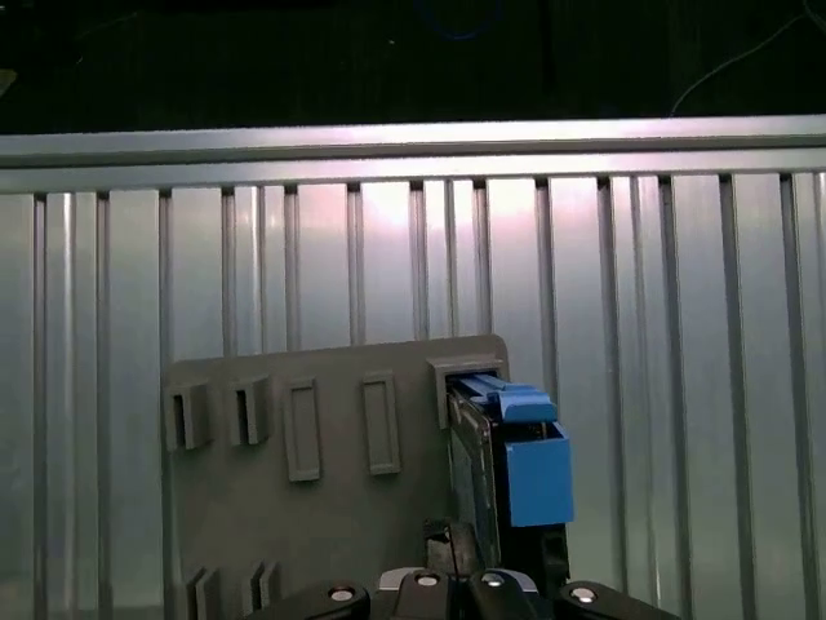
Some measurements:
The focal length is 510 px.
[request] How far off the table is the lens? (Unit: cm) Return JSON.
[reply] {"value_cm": 31.7}
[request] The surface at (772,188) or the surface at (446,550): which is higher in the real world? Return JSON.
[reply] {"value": "surface at (446,550)"}
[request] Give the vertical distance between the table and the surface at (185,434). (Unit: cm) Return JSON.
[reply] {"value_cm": 2.8}
